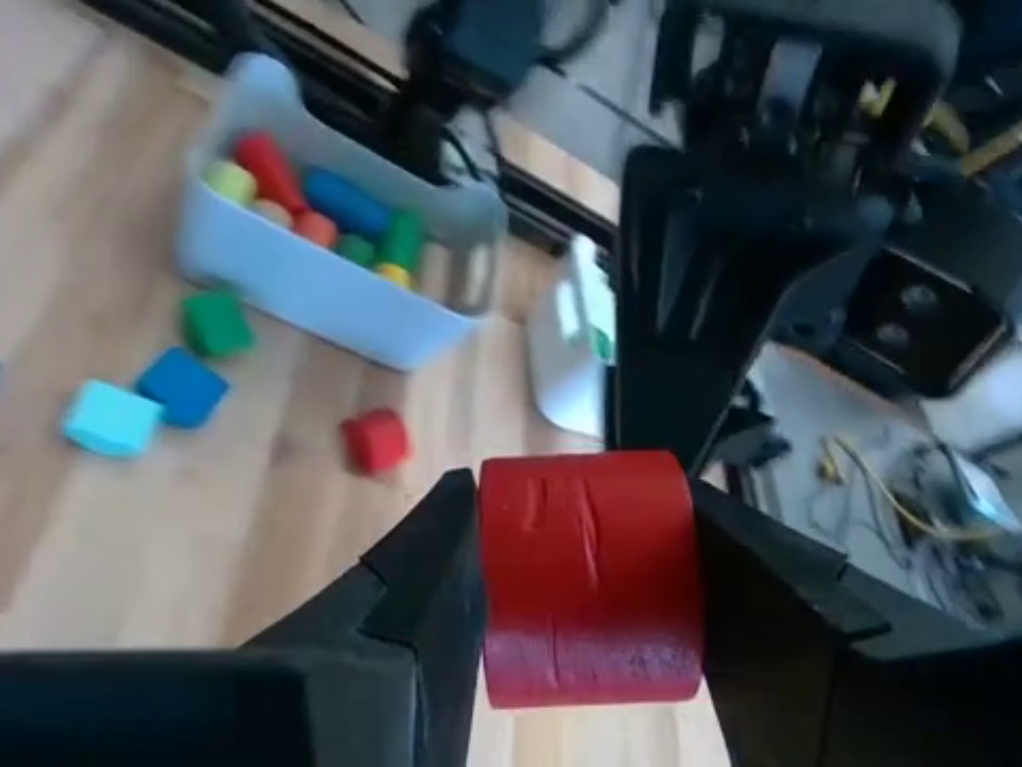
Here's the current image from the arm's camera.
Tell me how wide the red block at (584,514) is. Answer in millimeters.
Probably around 28 mm.
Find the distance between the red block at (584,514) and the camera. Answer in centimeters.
Approximately 9.4 cm.
